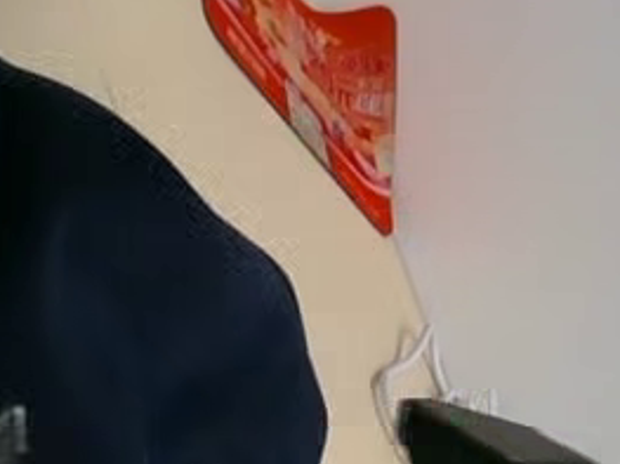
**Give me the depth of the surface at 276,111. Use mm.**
The camera is 606 mm from the surface at 276,111.

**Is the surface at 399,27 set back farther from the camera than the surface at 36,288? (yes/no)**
Yes

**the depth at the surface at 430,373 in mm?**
665 mm.

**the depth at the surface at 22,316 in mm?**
180 mm or so.

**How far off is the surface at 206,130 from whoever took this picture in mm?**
Approximately 479 mm.

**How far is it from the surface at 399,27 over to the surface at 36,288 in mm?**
Approximately 645 mm.

